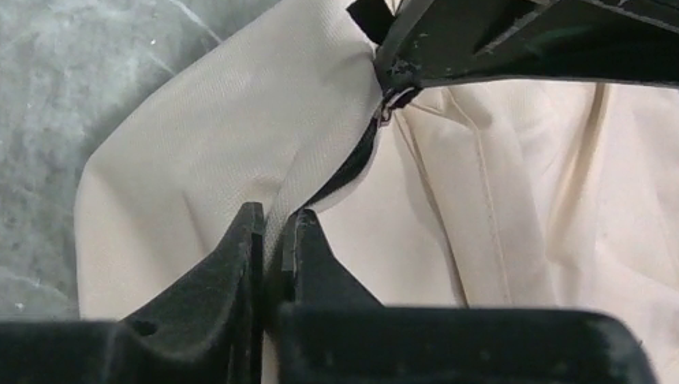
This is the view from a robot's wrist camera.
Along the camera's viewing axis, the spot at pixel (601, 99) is 35 cm out.
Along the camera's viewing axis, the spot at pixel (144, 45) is 25 cm out.
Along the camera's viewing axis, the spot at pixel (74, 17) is 23 cm out.
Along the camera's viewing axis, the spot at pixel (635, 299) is 36 cm out.
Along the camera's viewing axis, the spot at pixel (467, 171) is 29 cm out.
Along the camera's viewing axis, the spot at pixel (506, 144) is 29 cm out.
